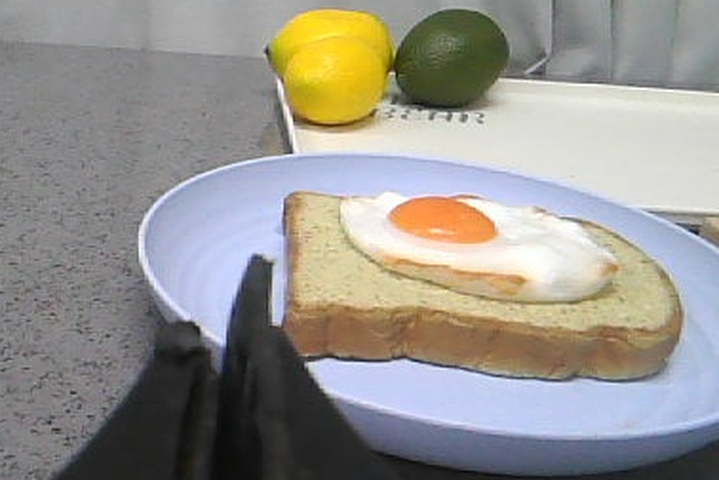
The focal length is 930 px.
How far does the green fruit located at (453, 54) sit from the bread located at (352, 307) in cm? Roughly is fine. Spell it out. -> thirty-six centimetres
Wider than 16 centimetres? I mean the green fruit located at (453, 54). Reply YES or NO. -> NO
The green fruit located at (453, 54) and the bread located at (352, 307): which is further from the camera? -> the green fruit
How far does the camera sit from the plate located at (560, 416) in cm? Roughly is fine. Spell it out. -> thirty centimetres
